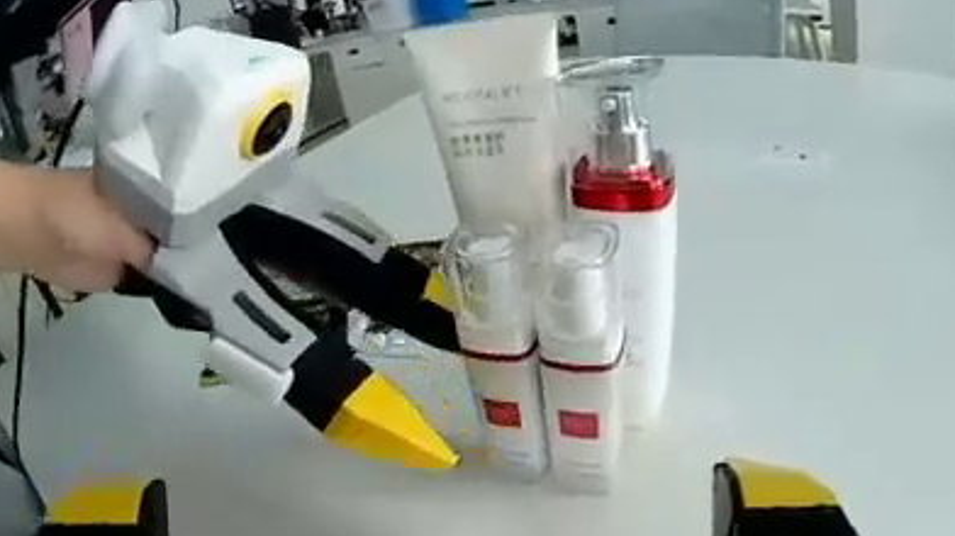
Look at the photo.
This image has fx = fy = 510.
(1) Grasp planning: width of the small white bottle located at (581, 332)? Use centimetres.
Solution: 2.8 cm
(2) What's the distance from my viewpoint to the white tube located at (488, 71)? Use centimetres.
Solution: 18.3 cm
